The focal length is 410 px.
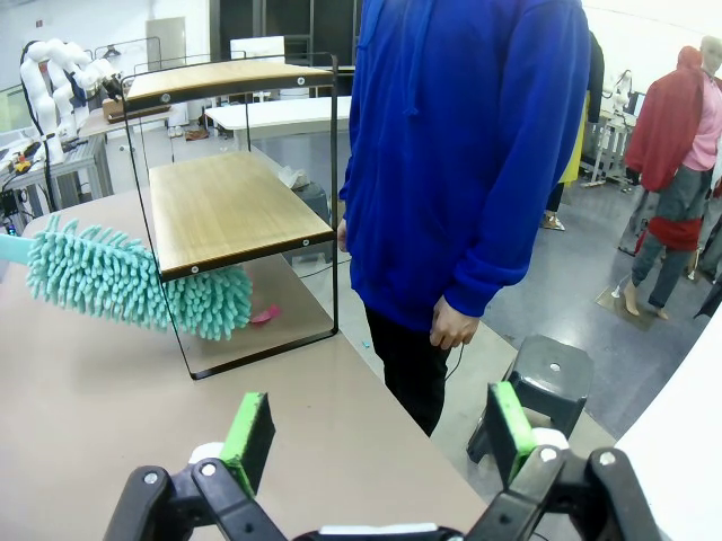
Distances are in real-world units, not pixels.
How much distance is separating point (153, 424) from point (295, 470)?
0.589 feet

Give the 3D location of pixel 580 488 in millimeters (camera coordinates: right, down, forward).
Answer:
(62, 59, 93)

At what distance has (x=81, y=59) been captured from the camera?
167.1 centimetres

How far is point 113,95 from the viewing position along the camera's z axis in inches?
77.48

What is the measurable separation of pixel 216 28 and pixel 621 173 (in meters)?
6.275

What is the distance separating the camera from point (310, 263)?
2387mm

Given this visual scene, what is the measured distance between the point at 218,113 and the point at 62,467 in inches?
79.36

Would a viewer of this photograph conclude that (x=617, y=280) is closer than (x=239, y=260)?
No

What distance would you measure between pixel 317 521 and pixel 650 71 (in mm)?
5672

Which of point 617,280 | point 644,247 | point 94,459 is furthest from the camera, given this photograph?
point 617,280

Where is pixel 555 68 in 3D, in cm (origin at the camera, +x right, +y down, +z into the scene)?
(24.5, -26.9, 42.4)

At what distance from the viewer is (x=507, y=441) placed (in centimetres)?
12.3

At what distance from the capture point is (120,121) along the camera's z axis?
193.9cm

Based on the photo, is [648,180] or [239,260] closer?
[239,260]

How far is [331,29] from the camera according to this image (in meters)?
6.667

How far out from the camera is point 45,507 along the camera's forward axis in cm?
29.4

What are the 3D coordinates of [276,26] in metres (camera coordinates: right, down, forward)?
(-1.549, -4.659, 6.321)

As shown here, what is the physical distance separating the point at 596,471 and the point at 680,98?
207.1cm

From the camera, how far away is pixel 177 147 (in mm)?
4329

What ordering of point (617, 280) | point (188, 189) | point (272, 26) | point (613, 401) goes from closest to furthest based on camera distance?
point (188, 189), point (613, 401), point (617, 280), point (272, 26)

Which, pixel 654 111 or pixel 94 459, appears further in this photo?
pixel 654 111

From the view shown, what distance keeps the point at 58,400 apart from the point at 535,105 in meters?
0.736

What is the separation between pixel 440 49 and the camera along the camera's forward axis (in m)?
0.481
